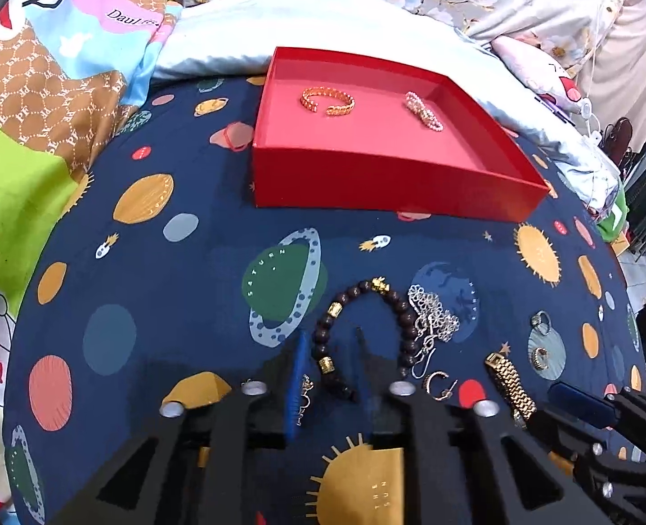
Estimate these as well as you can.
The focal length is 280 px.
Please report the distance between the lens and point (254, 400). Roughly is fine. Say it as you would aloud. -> Seven centimetres
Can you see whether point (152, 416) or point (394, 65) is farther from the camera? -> Point (394, 65)
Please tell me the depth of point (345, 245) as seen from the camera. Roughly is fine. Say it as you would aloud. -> Seventeen centimetres
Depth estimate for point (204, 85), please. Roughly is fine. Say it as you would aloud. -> Twenty-eight centimetres
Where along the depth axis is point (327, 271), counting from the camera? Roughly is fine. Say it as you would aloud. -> Sixteen centimetres
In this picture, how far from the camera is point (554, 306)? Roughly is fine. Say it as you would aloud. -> Seventeen centimetres
